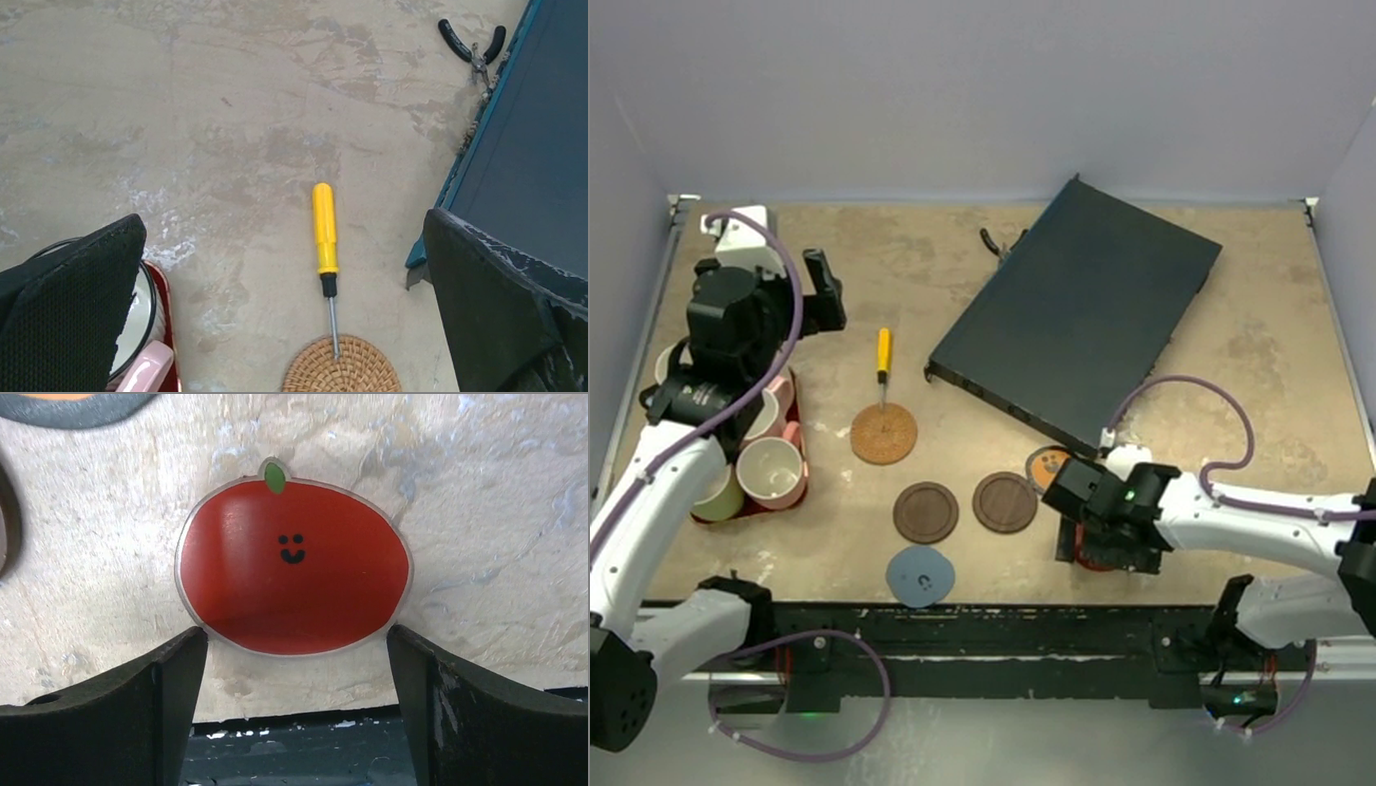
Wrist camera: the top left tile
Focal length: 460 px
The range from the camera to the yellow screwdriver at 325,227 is 39.6 cm.
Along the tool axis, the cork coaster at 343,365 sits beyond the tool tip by 3.0 cm.
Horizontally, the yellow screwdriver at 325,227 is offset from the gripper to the right.
